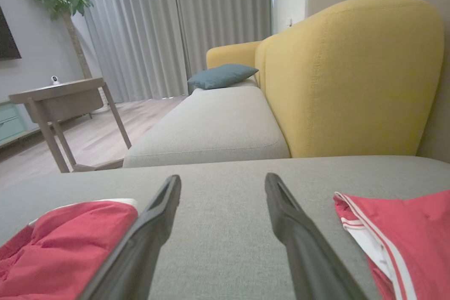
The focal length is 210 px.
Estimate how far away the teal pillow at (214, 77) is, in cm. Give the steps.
Real size ≈ 52.9 cm
Opposite edges: (193, 84), (253, 67)
Size in pixels = √((253 − 193)² + (84 − 67)²) = 62 px
Distance = focal length × real size ÷ size in pixels = 210 × 52.9 ÷ 62 = 179.2 cm
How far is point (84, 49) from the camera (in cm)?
335.0
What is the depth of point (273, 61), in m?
1.060
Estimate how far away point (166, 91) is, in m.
3.830
